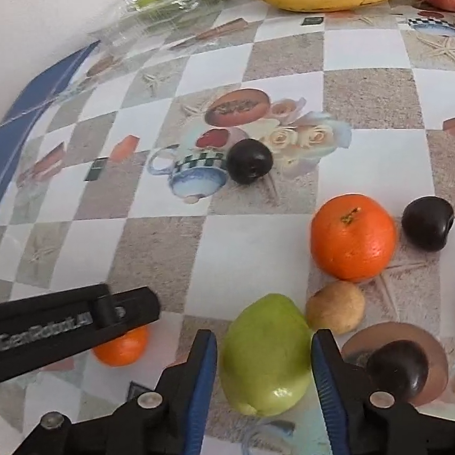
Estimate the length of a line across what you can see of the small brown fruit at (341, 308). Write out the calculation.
Real size ≈ 2.5 cm
Edges: (308, 300), (364, 314)
Size in the image = √((364 - 308)² + (314 - 300)²) = 58 px
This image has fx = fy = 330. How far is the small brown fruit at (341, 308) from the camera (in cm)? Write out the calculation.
Depth = focal length × real size / size in the image = 330 × 2.5 / 58 = 14.2 cm
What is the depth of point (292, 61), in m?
0.23
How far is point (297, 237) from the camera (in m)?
0.17
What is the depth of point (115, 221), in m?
0.22
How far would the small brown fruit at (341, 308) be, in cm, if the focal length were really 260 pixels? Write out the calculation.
Depth = focal length × real size / size in the image = 260 × 2.5 / 58 = 11.2 cm
